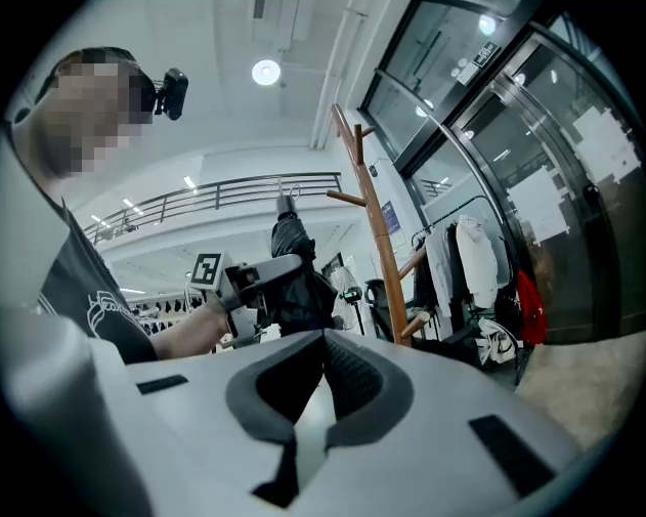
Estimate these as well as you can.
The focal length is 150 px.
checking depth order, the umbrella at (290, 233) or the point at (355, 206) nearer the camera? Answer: the umbrella at (290, 233)
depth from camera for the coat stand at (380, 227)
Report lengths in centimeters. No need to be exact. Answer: 29 centimeters
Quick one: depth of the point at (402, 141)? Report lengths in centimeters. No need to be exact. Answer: 188 centimeters
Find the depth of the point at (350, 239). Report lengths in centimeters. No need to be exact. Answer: 329 centimeters
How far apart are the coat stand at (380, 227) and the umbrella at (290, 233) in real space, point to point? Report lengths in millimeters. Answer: 171 millimeters
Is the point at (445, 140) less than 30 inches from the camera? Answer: no
